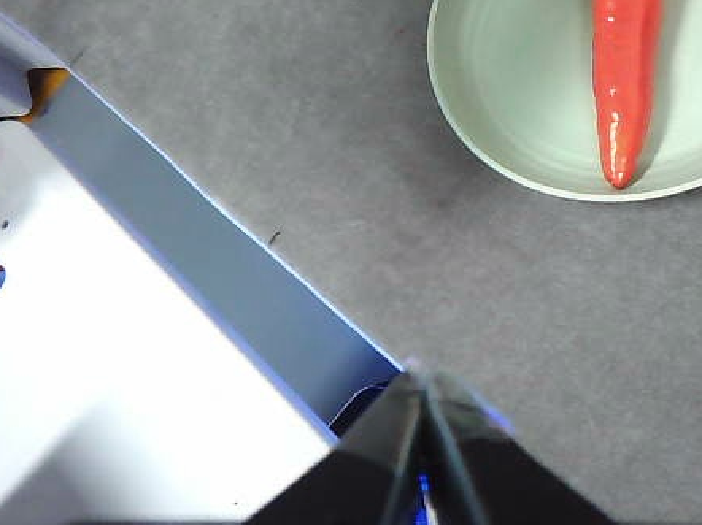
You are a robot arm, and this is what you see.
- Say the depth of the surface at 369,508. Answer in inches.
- Around 3.3 in.
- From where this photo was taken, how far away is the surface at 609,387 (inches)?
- 12.3 in or so.
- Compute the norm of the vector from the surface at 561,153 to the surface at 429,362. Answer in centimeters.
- They're about 12.3 cm apart.
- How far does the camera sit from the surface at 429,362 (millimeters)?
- 351 mm or so.
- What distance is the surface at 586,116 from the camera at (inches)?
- It's 13.6 in away.
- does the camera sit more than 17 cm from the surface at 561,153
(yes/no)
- yes
